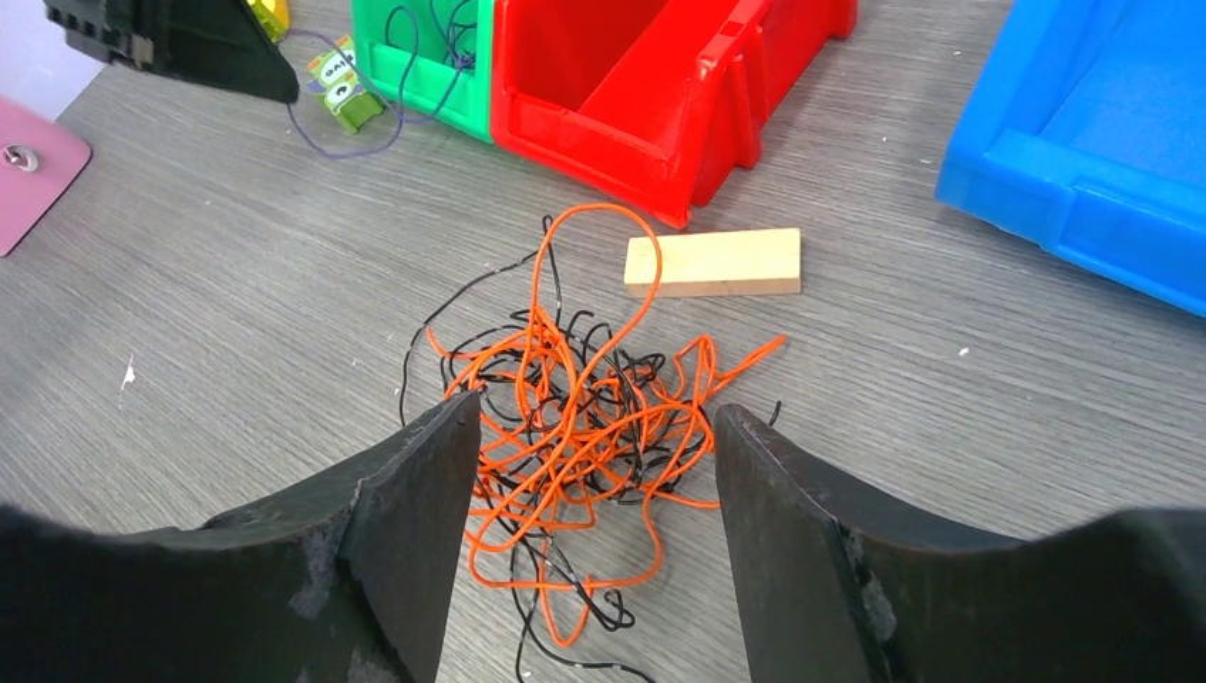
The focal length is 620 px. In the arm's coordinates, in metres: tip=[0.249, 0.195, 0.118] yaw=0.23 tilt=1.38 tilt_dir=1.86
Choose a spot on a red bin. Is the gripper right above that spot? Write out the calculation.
Red bin: at (642, 84)
Going straight down, the gripper lands at: (683, 509)
Gap right in the picture ≈ -0.006 m
Gap up in the picture ≈ 0.227 m
Picture right, in the arm's axes = (cos(yaw), sin(yaw)) = (cos(0.23), sin(0.23)) = (0.974, 0.228)
Picture up, in the arm's axes = (-sin(yaw), cos(yaw)) = (-0.228, 0.974)
Move = gap right × picture right + gap up × picture up = -0.006 × (0.974, 0.228) + 0.227 × (-0.228, 0.974) = (-0.058, 0.220) m
New position = tip + move = (0.249, 0.195) + (-0.058, 0.220) = (0.191, 0.415) m
Distance to move = √((-0.058)² + 0.220²) = 0.228 m
Lined up (within 0.02 m)? 0.228 ≥ 0.02, so no
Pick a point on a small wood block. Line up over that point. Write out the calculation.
Small wood block: at (717, 263)
Going straight down, the gripper lands at: (683, 509)
Gap right in the picture ≈ 0.024 m
Gap up in the picture ≈ 0.098 m
Picture right, in the arm's axes = (cos(yaw), sin(yaw)) = (cos(0.23), sin(0.23)) = (0.974, 0.228)
Picture up, in the arm's axes = (-sin(yaw), cos(yaw)) = (-0.228, 0.974)
Move = gap right × picture right + gap up × picture up = 0.024 × (0.974, 0.228) + 0.098 × (-0.228, 0.974) = (0.001, 0.101) m
New position = tip + move = (0.249, 0.195) + (0.001, 0.101) = (0.250, 0.296) m
Distance to move = √(0.001² + 0.101²) = 0.101 m
Lined up to begin with (within 0.02 m)? 0.101 ≥ 0.02, so no
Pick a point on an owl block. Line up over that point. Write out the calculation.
Owl block: at (353, 106)
Going straight down, the gripper lands at: (683, 509)
Gap right in the picture ≈ -0.191 m
Gap up in the picture ≈ 0.262 m
Picture right, in the arm's axes = (cos(yaw), sin(yaw)) = (cos(0.23), sin(0.23)) = (0.974, 0.228)
Picture up, in the arm's axes = (-sin(yaw), cos(yaw)) = (-0.228, 0.974)
Move = gap right × picture right + gap up × picture up = -0.191 × (0.974, 0.228) + 0.262 × (-0.228, 0.974) = (-0.246, 0.212) m
New position = tip + move = (0.249, 0.195) + (-0.246, 0.212) = (0.003, 0.407) m
Distance to move = √((-0.246)² + 0.212²) = 0.325 m
Lined up to begin with (within 0.02 m)? 0.325 ≥ 0.02, so no
